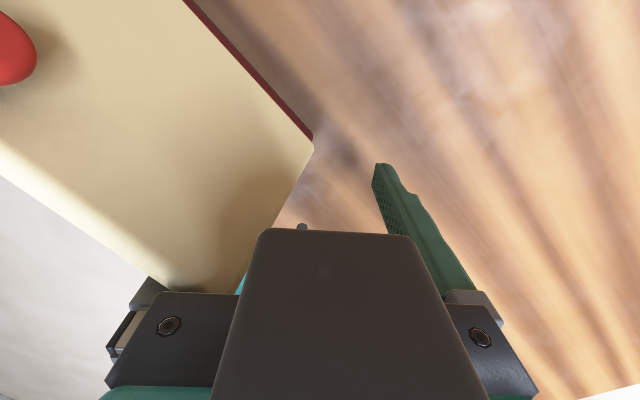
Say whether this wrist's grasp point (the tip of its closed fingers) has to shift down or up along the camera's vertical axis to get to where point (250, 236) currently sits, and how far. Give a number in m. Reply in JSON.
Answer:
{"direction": "down", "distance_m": 0.031}

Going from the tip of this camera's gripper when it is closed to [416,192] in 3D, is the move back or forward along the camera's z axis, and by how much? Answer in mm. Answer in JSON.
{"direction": "forward", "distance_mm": 47}

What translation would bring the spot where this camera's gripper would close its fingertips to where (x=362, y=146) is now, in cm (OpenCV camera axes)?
(3.3, -2.2, 3.3)

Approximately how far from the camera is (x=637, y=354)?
285 mm

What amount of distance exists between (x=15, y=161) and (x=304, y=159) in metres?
0.100

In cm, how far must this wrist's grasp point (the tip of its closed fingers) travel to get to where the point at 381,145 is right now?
6.1

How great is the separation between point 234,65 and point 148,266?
107 millimetres

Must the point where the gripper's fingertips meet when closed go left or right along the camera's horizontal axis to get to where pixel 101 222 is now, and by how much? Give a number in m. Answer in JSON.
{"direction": "left", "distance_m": 0.048}

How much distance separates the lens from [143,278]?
4.475ft

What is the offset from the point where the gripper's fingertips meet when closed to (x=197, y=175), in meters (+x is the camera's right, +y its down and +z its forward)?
(-0.038, 0.011, -0.085)

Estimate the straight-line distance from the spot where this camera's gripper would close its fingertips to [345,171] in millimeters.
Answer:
48

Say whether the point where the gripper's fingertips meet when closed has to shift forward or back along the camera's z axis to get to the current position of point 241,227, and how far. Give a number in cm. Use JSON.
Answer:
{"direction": "back", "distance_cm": 8.3}

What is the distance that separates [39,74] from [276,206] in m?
0.072

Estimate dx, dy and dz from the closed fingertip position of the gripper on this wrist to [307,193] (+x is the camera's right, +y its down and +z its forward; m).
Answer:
(-0.010, 0.013, 0.055)

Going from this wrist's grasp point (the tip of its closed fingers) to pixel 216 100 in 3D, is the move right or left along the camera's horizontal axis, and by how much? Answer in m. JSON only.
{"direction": "left", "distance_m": 0.042}

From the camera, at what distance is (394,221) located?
0.398 feet

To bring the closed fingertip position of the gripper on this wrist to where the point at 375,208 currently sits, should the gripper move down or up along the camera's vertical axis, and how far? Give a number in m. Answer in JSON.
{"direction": "down", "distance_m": 0.026}

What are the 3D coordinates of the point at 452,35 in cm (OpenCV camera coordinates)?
(8.3, -10.3, 16.3)

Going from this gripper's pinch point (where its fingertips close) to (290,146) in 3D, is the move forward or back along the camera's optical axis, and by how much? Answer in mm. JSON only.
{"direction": "back", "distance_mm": 36}

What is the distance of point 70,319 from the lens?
5.192 feet
